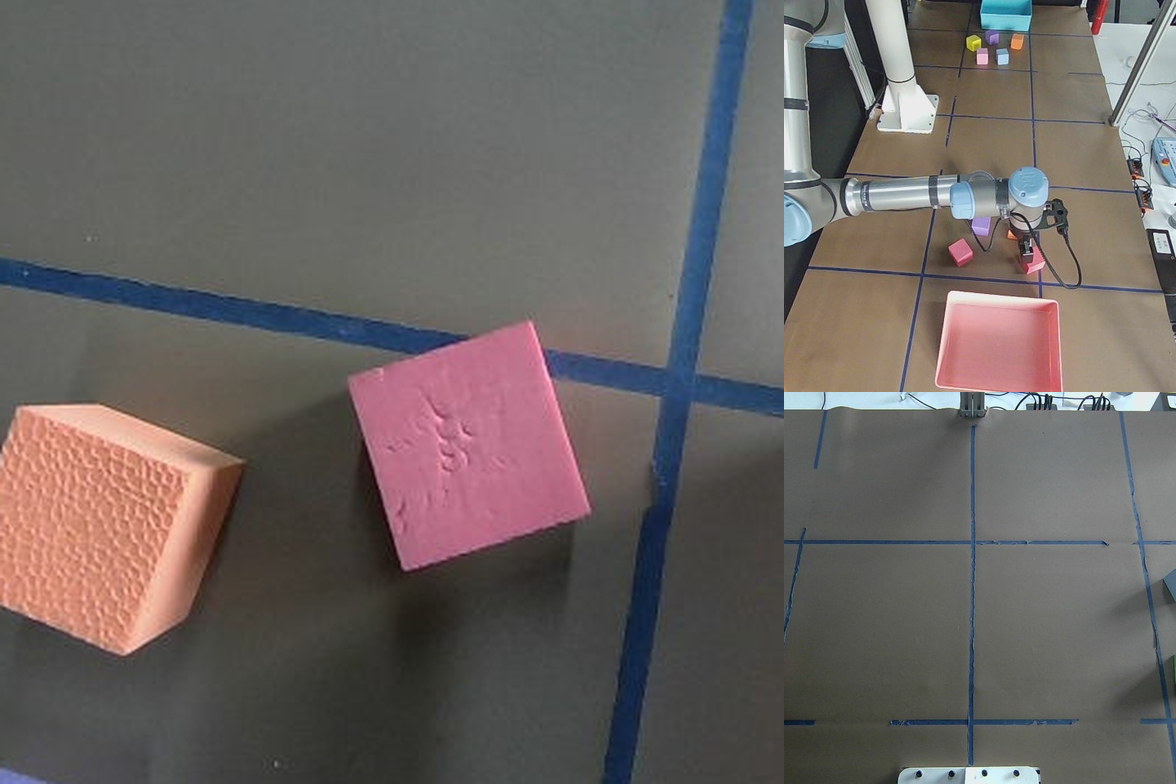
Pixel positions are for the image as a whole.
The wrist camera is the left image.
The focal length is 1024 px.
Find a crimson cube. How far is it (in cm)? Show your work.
Position in the image: (466, 475)
Opposite edges: (437, 347), (499, 545)
Span in the image = √((499 - 437)² + (545 - 347)²) = 207 px
True span ≈ 6.2 cm
Depth = focal length × true span / span in the image = 1024 × 6.2 / 207 = 30.7 cm
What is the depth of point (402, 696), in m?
0.363
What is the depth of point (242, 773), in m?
0.366
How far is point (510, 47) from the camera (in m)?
0.376
